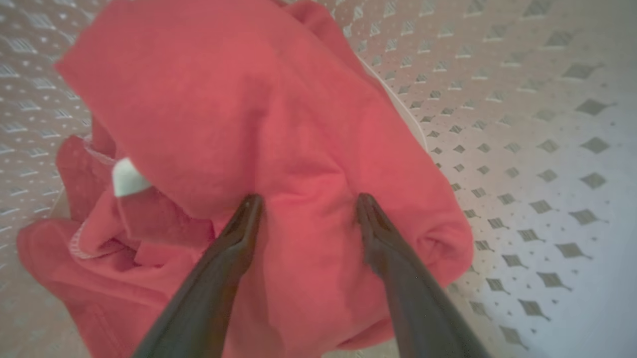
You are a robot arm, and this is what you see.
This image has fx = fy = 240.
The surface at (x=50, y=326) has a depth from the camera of 15 cm.
